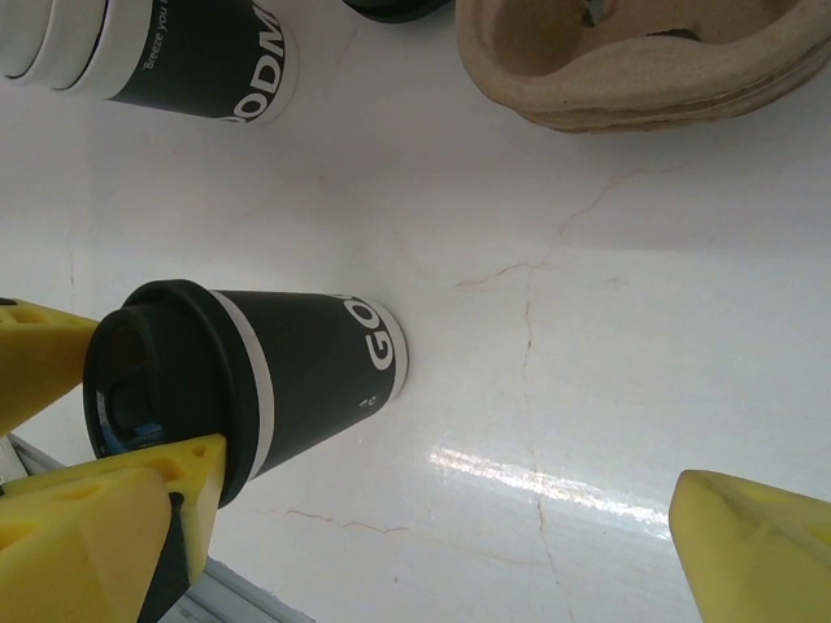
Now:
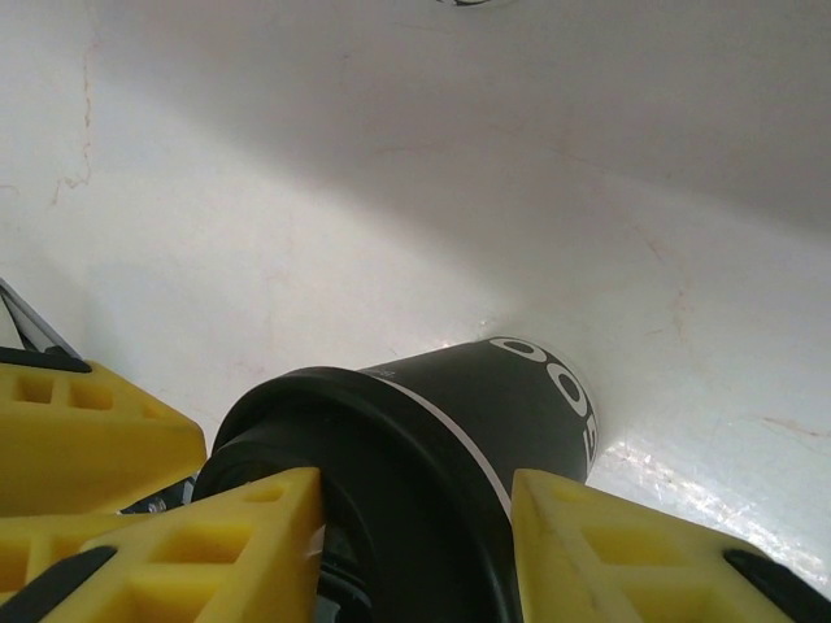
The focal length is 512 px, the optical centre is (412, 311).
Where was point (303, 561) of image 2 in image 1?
on the gripper
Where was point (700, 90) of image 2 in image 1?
[369, 121]
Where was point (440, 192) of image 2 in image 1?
[272, 231]
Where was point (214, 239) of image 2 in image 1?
hidden
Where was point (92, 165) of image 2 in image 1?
[77, 311]
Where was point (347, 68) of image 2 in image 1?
[212, 180]
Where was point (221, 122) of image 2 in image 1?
[152, 243]
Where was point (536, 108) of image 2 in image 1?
[305, 162]
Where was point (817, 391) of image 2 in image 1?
[472, 254]
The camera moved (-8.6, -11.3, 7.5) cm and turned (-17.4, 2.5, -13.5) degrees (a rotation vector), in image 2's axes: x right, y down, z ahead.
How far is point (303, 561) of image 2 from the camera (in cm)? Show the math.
In image 1: it moves with the camera, so can't triangulate
Depth by eye ≈ 7.8 cm
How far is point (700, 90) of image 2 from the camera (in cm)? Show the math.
In image 1: (369, 121)
Lens distortion: small
Corrected for the turn = (369, 121) rotated by (17.4, -2.5, 13.5) degrees = (411, -94)
Disparity in x = 411 - 700 = -289 px
Pixels from centre = 411 - 412 = -1 px
Depth = (focal length * move right - pixels from centre * move ahead) / disparity = (512 * (-8.6) - (-1) * 7.5) / (-289) = (-4403.2 - (-7.5)) / (-289) = -4395.7 / (-289) = 15.2 cm
